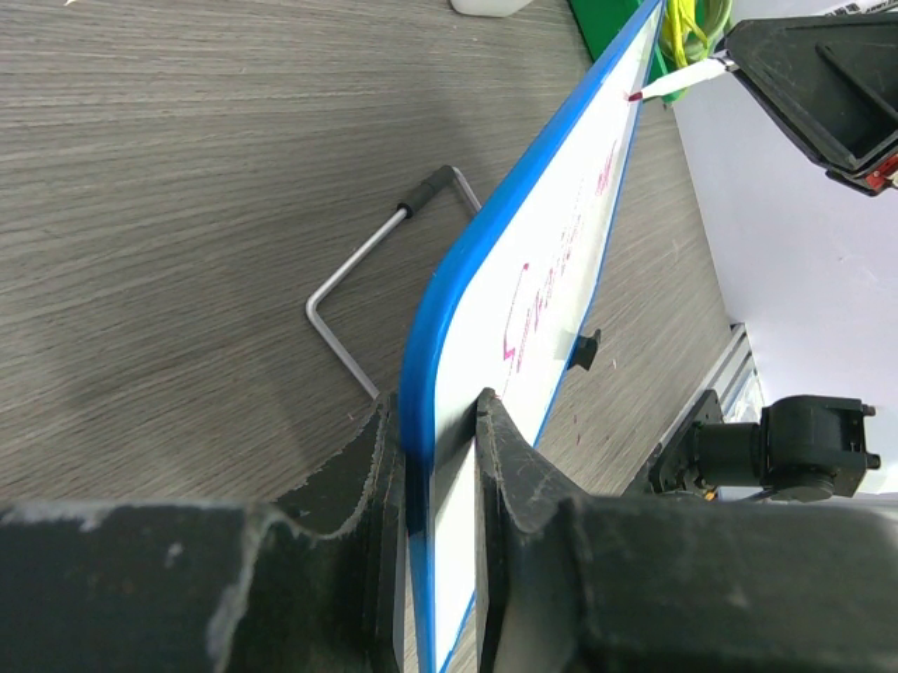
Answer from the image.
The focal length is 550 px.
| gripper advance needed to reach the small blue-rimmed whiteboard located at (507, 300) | 16 millimeters |
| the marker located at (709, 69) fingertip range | 216 millimeters |
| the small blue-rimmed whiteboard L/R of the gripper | right |
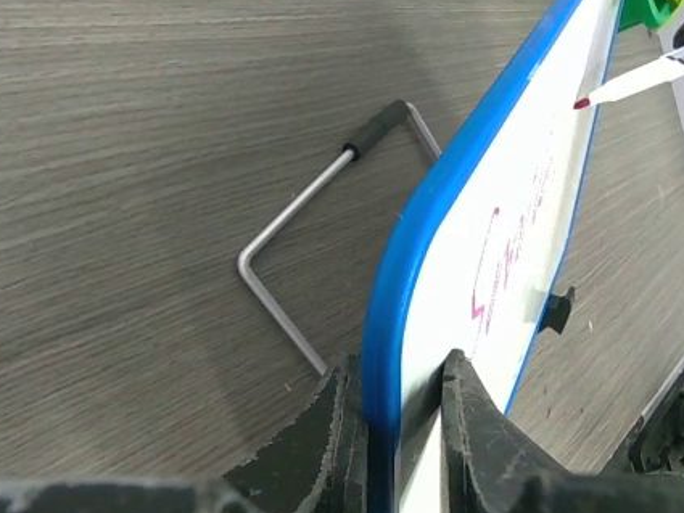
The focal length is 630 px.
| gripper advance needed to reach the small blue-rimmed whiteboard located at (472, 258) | 13 millimeters |
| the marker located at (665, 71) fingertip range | 166 millimeters |
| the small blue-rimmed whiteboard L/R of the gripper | right |
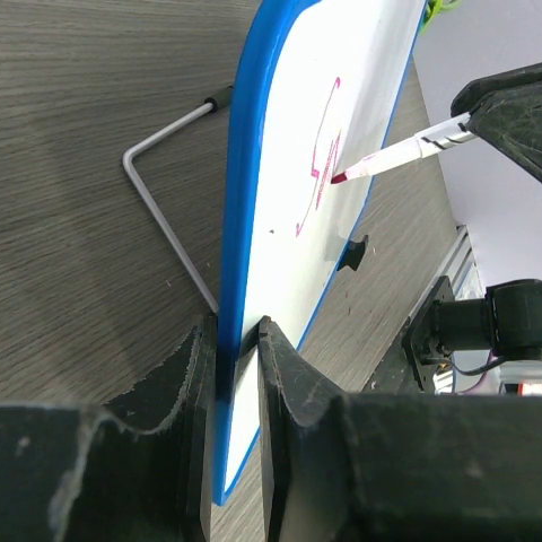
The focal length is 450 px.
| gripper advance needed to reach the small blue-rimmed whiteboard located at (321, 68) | 32 millimeters |
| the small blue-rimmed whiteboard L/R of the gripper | right |
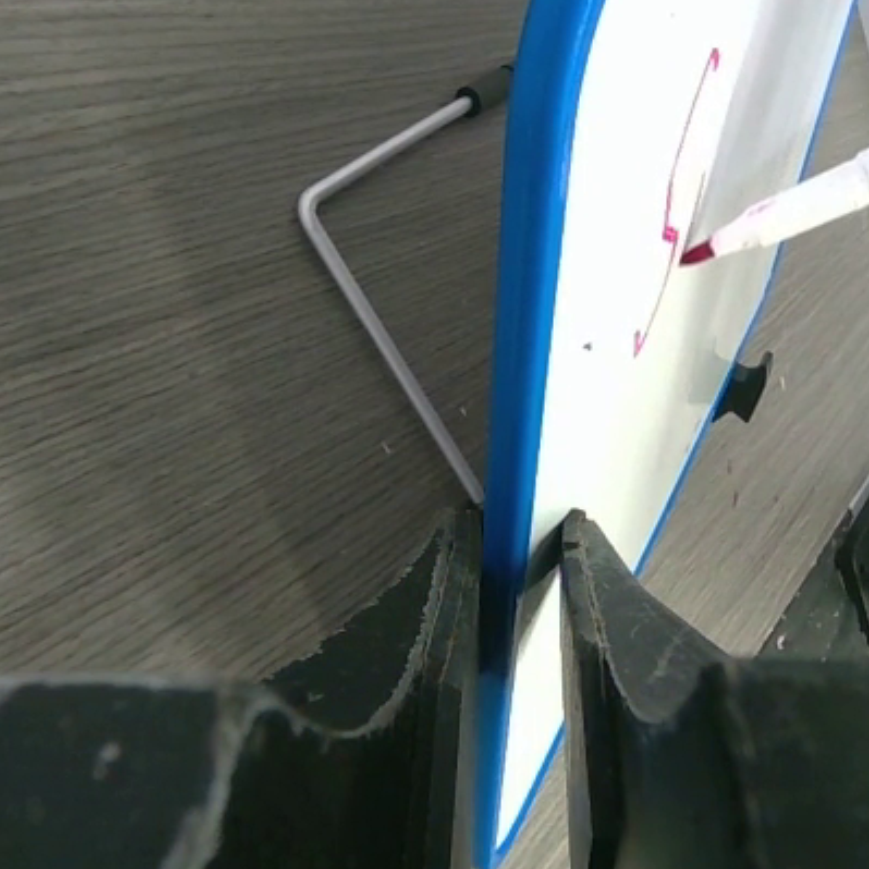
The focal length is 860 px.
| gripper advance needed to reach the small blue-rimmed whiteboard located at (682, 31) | 32 millimeters |
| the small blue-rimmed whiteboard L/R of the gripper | right |
